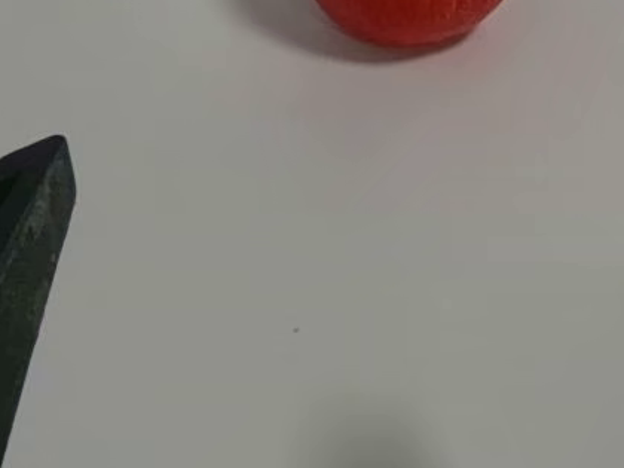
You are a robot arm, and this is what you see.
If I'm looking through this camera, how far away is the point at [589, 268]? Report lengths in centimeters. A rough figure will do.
28 centimeters.

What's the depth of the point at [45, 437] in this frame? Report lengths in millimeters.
258 millimeters.

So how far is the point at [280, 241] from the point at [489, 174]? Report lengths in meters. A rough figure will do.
0.07 meters.

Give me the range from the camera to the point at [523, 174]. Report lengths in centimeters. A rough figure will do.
31 centimeters.

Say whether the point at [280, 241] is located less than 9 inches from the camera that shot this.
No.

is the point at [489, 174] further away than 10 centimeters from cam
Yes.

